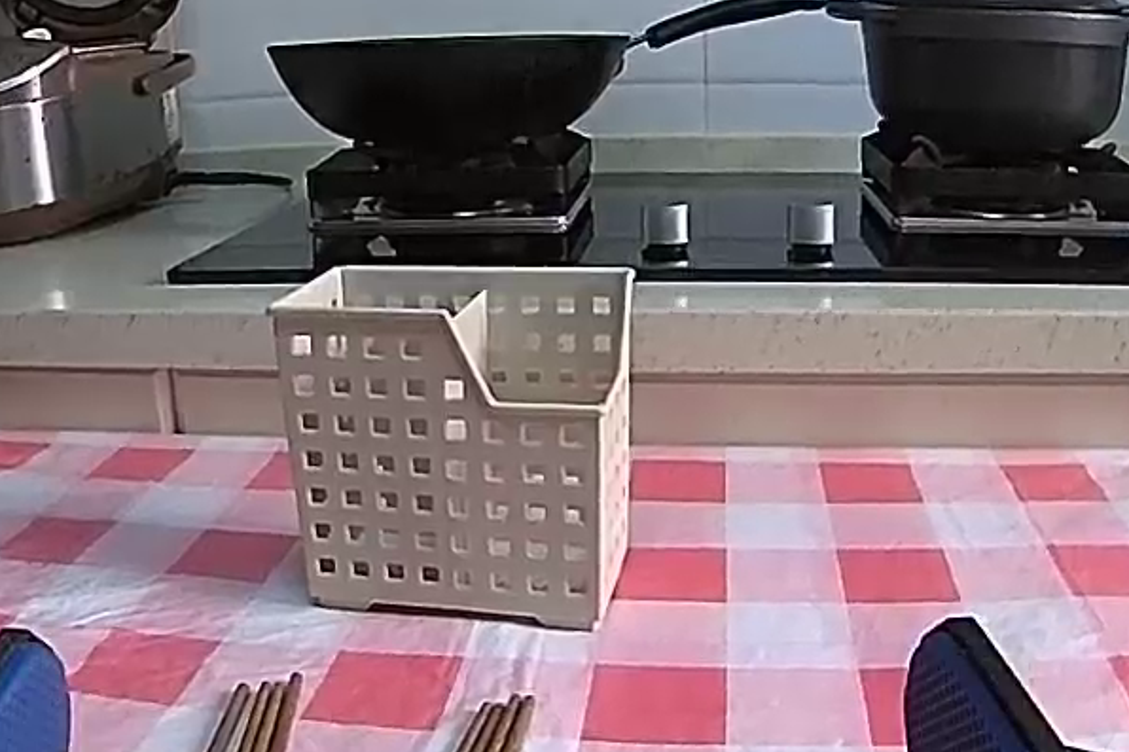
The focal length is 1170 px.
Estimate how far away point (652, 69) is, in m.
1.222
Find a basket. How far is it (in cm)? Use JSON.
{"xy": [457, 408], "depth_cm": 49.0}
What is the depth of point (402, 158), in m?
0.941
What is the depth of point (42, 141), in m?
0.982
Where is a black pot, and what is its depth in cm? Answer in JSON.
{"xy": [993, 57], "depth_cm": 80.0}
